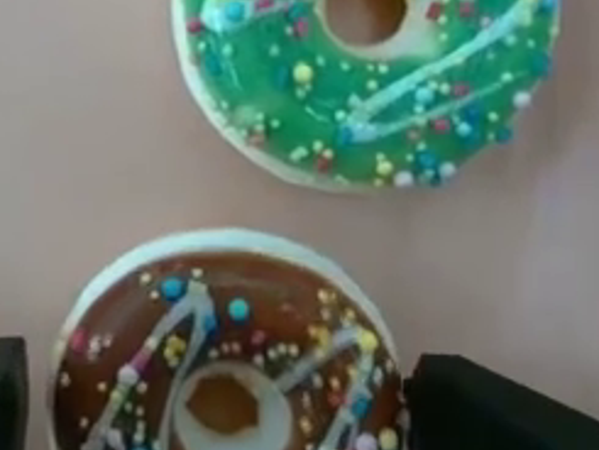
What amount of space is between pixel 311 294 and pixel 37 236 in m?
0.042

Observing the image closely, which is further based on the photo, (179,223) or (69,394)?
(179,223)

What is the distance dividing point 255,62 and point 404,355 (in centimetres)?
4.7

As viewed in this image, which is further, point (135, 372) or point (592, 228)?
point (592, 228)

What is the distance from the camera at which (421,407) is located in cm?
10.5

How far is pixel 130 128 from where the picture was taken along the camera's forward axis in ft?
0.358

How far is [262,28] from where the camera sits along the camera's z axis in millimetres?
97

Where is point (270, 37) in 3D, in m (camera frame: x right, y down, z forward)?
(-0.004, -0.023, 0.097)

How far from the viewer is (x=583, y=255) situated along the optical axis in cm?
10.8

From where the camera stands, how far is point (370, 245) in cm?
11.6

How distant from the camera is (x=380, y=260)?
0.382 ft

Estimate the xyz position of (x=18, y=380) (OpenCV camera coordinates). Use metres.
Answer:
(-0.034, 0.019, 0.091)

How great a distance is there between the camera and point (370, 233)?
0.116m

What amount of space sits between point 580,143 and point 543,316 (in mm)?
23

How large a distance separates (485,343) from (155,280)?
4.9 centimetres

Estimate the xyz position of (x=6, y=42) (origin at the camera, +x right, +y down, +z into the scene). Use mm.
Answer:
(-41, -26, 106)

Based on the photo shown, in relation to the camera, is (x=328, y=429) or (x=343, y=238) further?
(x=343, y=238)

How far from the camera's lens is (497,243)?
0.375 feet

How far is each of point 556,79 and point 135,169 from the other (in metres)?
0.057

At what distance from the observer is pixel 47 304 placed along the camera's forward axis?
0.356ft

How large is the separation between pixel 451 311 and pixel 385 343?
2.4cm
